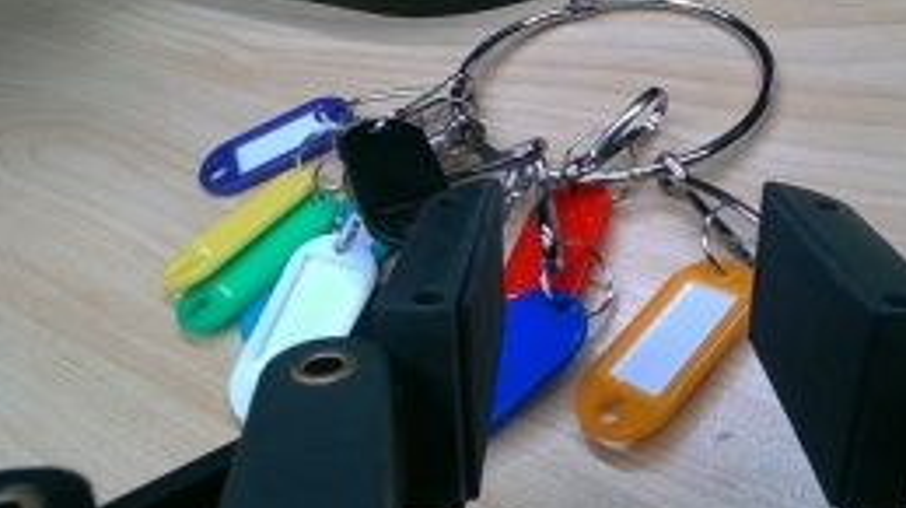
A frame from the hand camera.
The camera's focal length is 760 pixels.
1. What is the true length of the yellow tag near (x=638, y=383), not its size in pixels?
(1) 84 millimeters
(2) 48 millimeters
(2) 48 millimeters
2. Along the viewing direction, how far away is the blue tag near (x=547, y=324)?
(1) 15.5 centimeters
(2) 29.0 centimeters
(1) 15.5 centimeters
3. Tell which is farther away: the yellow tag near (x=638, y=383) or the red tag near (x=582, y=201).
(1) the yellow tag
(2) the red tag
(2) the red tag
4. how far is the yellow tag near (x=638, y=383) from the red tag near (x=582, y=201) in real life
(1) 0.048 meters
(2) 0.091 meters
(1) 0.048 meters
